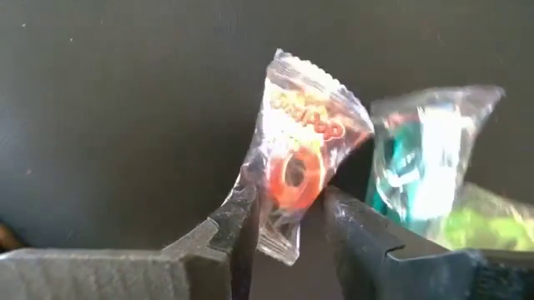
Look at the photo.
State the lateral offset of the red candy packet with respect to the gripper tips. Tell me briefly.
6 millimeters right or so.
